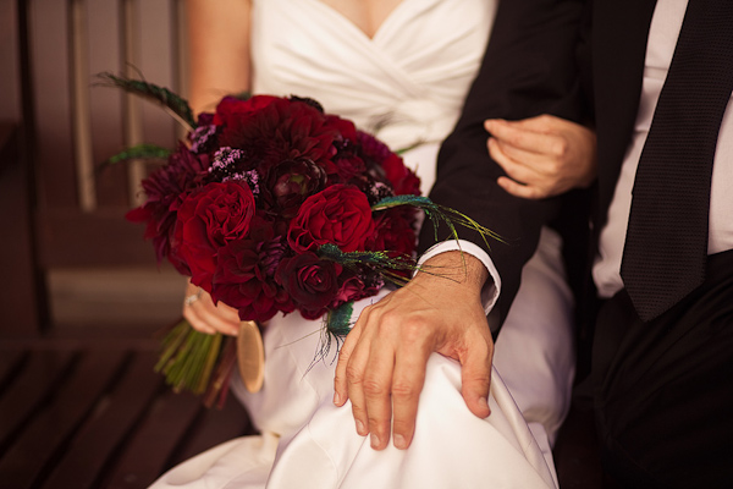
Please give distance of the dark red bouquet at (277, 214) from the white shirt cuff at (481, 257). (in mm) Tell me briefly.
They're about 191 millimeters apart.
Order the white shirt cuff at (481, 257) and point (450, 40) by distance to the camera: which is closest? Tell me briefly.
I'd say the white shirt cuff at (481, 257).
Depth estimate for the dark red bouquet at (277, 214), please. (in mm) Tell me briefly.
The dark red bouquet at (277, 214) sits about 822 millimeters away.
From the viewpoint of this shot, is point (695, 369) under 1300 millimeters away?
Yes
Given 1700 millimeters, is point (726, 34) nearer the camera than that?
Yes
